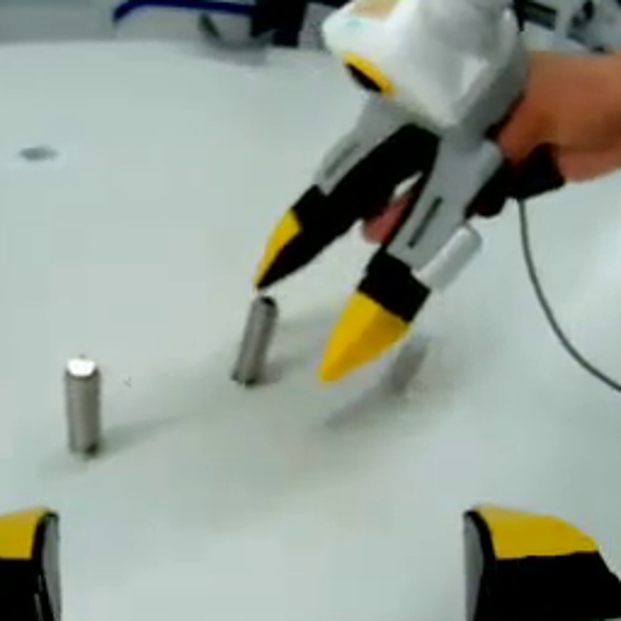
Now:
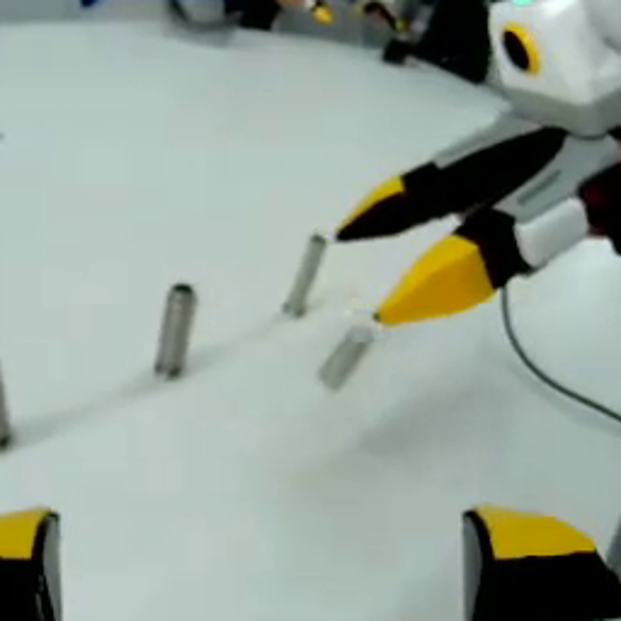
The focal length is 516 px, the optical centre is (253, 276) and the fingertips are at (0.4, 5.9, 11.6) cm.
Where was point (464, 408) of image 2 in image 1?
[507, 410]
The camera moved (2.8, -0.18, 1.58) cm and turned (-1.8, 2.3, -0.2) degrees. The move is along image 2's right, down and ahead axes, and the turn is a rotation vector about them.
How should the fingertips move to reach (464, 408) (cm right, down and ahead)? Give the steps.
In image 1: (507, 410)
Lens distortion: too large to triangulate
Estimated depth ~ 30.4 cm
Right of the camera ~ 13.5 cm
Down from the camera ~ 8.5 cm
From the fingertips = (right, down, depth) - fingertips = (13.5, 8.5, 30.4) - (0.4, 5.9, 11.6) = (13.1, 2.6, 18.8) cm
Between the fingers? no
